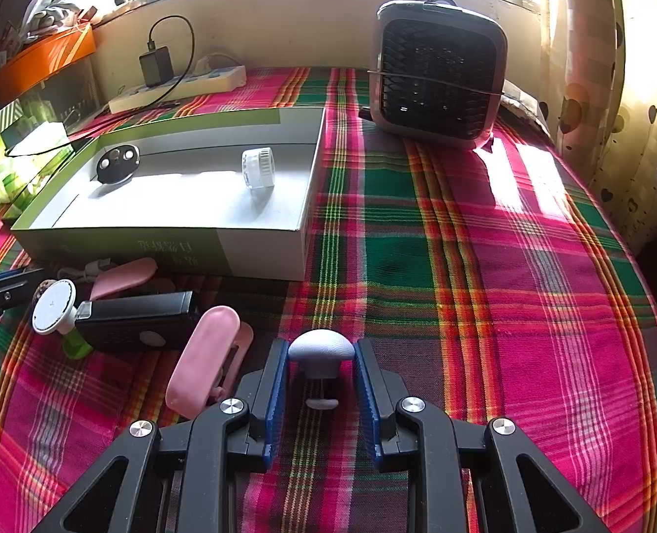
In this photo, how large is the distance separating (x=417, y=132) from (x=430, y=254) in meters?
0.138

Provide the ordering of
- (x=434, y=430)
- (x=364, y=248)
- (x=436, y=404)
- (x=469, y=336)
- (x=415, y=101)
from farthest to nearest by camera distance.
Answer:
(x=415, y=101), (x=364, y=248), (x=469, y=336), (x=436, y=404), (x=434, y=430)

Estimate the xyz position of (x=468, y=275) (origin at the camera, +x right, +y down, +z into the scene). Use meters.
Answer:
(0.079, 0.005, 0.157)

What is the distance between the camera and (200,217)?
0.609 feet

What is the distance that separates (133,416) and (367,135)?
277 mm

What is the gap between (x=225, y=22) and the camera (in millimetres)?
390

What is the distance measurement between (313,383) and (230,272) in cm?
7.0

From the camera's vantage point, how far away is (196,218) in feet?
0.606

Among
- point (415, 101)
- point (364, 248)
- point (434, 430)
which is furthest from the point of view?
point (415, 101)

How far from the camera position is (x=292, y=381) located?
12.1cm

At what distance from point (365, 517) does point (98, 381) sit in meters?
0.138

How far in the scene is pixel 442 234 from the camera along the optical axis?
177mm

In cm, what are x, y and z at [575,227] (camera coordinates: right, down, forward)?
(20.7, -3.3, 18.9)

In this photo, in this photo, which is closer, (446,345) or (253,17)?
(446,345)

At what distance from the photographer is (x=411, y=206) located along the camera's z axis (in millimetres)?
194

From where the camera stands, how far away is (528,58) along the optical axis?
1.208ft

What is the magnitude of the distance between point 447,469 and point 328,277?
113mm

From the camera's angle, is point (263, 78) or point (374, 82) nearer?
point (374, 82)

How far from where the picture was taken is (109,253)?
14.4 centimetres

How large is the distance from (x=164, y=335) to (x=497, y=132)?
1.253ft

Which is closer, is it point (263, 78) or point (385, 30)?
point (385, 30)

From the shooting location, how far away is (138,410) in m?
0.106

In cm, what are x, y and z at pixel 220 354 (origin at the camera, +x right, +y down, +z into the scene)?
(-4.0, 3.3, 10.4)
